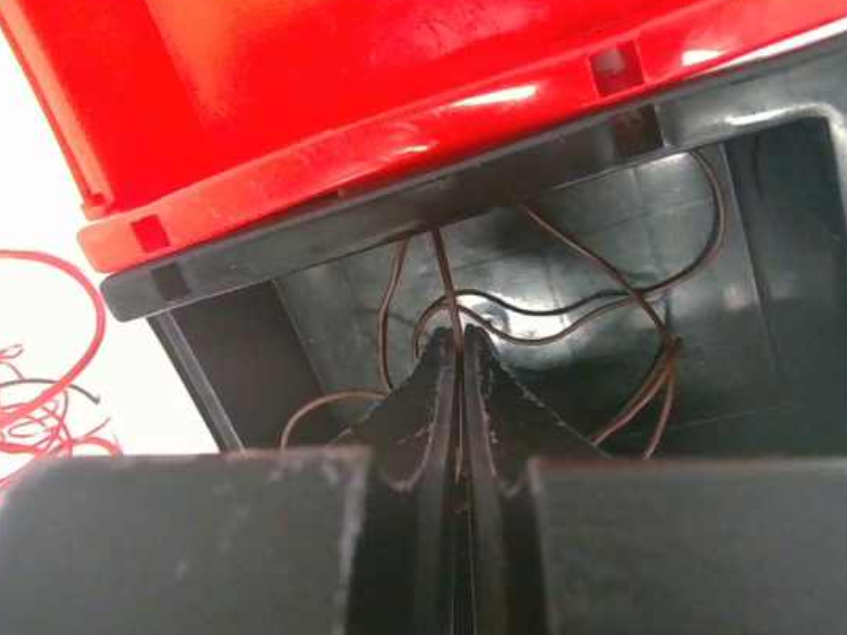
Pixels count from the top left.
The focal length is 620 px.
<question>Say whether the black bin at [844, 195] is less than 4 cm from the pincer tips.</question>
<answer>No</answer>
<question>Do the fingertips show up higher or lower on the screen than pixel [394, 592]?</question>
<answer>Higher</answer>
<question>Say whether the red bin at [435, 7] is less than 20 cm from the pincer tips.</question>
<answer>Yes</answer>
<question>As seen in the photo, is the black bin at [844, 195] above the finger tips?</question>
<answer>Yes</answer>
